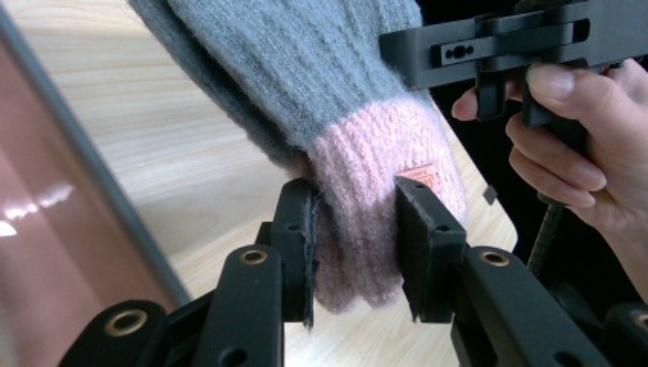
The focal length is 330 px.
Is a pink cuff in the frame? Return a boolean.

true

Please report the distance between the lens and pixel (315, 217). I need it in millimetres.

92 mm

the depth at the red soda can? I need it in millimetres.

I can't spot any red soda can.

